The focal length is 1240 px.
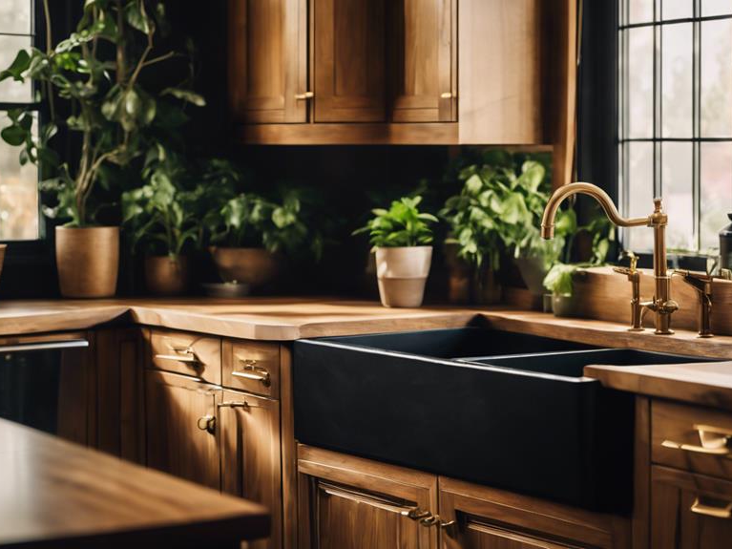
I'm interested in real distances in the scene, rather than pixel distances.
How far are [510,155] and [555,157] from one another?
169 millimetres

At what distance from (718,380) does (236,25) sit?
2516 mm

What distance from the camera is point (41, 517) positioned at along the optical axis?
4.36ft

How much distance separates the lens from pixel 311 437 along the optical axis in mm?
3382

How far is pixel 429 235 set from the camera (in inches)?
156

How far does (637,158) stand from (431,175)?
80cm

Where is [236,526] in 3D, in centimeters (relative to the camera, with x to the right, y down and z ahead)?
(-14, 27, 134)

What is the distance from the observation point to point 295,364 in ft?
11.2

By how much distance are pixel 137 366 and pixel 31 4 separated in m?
1.37

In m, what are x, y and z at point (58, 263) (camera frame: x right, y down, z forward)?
(-1.06, -0.04, 4.27)

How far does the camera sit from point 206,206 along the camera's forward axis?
4.40 m

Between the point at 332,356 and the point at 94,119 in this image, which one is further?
the point at 94,119

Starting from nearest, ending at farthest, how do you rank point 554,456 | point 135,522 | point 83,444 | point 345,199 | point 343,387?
point 135,522
point 554,456
point 343,387
point 83,444
point 345,199

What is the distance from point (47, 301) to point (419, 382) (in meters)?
1.70

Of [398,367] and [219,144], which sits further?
[219,144]

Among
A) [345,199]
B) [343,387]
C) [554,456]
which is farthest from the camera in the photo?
[345,199]

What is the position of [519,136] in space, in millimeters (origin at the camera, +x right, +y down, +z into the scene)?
(485, -436, 3896)

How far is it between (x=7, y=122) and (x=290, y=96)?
1006 millimetres

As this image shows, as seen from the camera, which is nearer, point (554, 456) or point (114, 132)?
point (554, 456)

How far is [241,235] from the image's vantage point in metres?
4.42

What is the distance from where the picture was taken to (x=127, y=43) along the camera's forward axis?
438cm

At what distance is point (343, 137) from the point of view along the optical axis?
408cm

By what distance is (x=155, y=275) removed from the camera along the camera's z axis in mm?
4404
